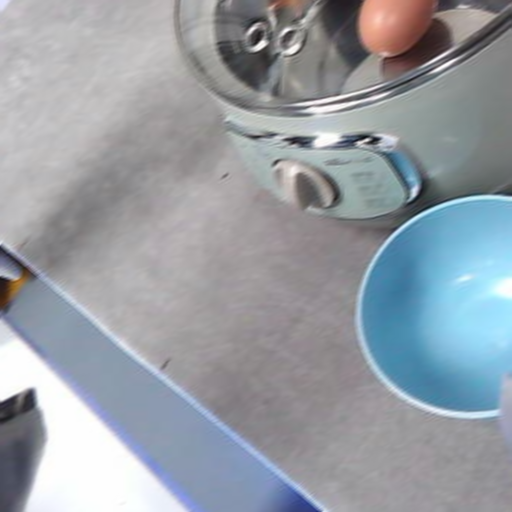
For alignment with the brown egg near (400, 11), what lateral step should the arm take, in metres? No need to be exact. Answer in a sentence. Laterally, the brown egg near (400, 11) lies away from the gripper tips by 0.07 m to the right.
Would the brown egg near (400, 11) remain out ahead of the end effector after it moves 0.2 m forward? Yes.
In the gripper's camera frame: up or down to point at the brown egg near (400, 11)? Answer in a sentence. From the wrist cam's viewpoint, getting the tool on the brown egg near (400, 11) means going up.
